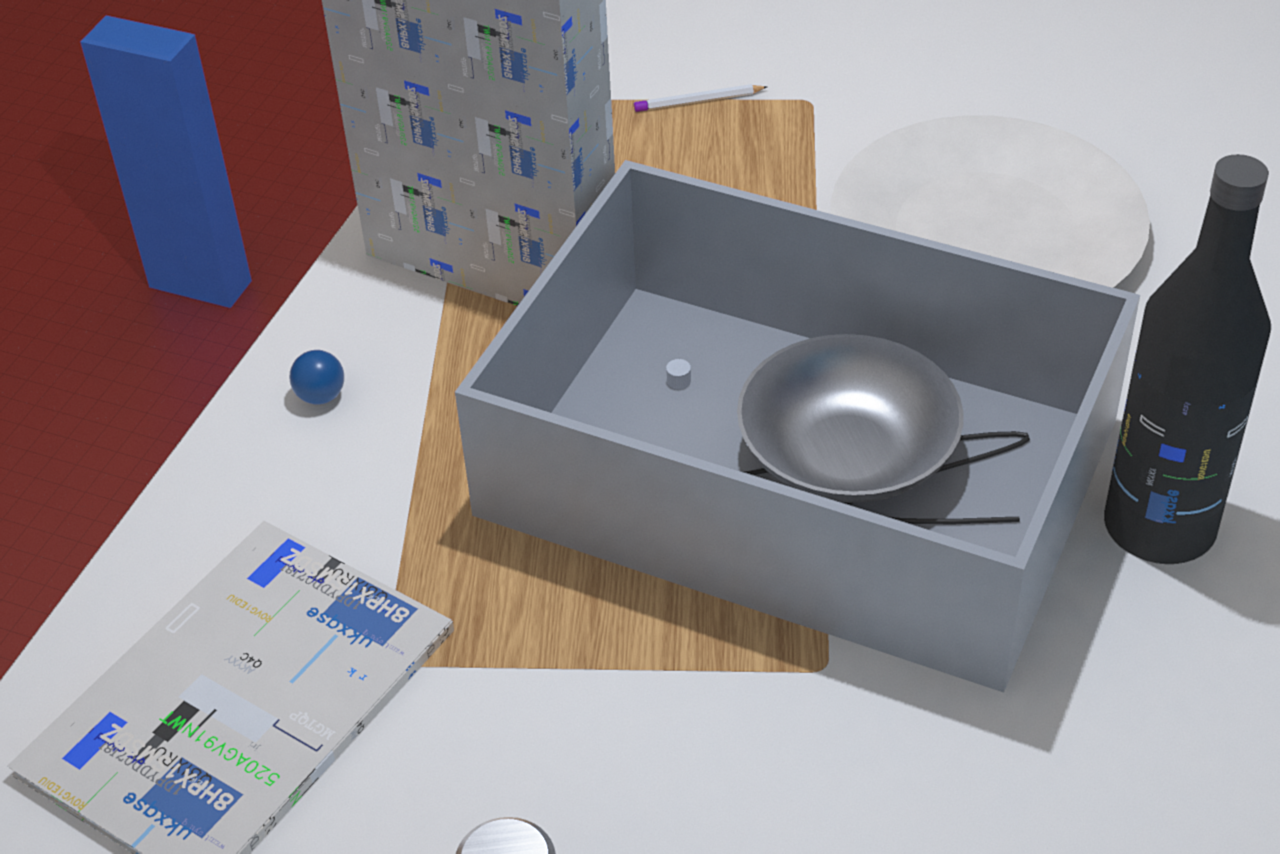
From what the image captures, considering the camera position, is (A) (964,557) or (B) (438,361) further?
(B) (438,361)

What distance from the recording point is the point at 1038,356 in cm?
139.5

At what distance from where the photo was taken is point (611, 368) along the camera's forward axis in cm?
146.6

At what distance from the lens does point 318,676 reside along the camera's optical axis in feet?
4.158

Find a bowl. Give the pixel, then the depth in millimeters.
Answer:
(850,417), 1411 millimeters

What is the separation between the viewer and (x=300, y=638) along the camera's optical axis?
50.76 inches

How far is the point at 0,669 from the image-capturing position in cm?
243.7

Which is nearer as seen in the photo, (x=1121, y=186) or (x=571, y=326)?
(x=571, y=326)

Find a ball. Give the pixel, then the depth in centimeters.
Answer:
[316,376], 142.6 centimeters

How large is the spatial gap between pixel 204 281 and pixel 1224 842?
1997 millimetres

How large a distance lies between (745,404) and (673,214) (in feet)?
0.540

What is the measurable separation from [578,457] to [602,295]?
0.220m

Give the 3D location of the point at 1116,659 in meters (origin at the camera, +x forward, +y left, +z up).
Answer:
(1.269, -0.304, -0.148)

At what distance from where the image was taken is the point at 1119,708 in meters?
1.242

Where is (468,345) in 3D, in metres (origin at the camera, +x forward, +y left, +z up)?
(1.492, 0.129, 0.061)

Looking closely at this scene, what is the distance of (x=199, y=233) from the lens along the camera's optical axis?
109.79 inches

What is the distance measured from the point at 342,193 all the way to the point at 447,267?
5.179 ft

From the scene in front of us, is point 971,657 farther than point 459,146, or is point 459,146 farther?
point 459,146

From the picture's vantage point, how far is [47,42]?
11.055ft
